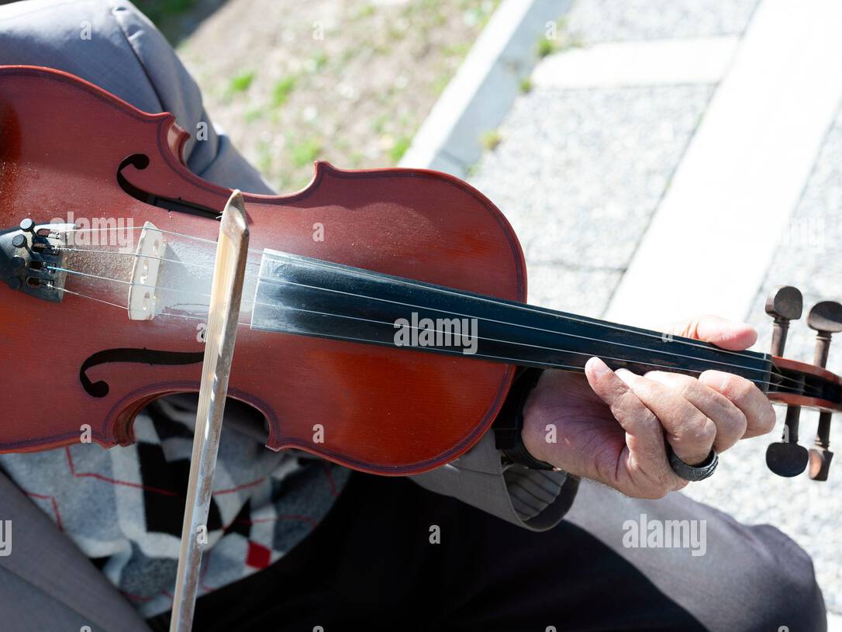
**Do you think the dark trousers or the bow stick is closer to the camera?
(A) the bow stick (B) the dark trousers**
A

**Quick check: how far is the violin string located at <453, 292> from the dark trousers located at <512, 589>?
(A) 0.201m (B) 0.105m**
A

